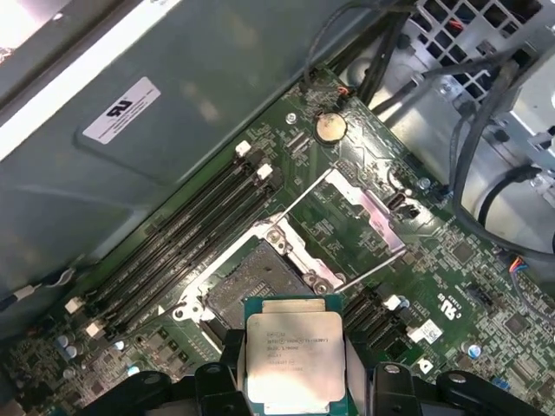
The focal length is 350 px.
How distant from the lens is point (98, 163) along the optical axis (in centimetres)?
14.2

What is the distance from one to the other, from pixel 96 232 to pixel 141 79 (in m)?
0.115

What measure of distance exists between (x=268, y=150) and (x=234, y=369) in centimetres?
15.2

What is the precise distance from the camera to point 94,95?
4.22 inches

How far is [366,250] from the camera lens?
0.759ft

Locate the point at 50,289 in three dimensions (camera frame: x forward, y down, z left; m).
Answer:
(0.212, 0.048, 0.140)

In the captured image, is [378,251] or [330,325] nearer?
[330,325]

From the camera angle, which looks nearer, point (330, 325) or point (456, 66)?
point (330, 325)

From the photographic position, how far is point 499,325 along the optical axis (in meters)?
0.227

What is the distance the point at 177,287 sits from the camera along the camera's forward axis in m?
0.231

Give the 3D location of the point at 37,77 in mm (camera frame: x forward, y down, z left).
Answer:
(87, -35, 61)

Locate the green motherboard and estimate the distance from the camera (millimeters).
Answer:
[434,286], 229 millimeters

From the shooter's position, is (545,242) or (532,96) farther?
(545,242)

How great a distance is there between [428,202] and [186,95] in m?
0.171

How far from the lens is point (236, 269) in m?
0.228

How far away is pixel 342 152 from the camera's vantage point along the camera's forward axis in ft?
0.774

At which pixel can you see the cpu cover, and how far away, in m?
(374, 211), 0.232 m

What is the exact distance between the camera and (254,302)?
0.157 meters

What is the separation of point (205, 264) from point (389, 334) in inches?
5.06
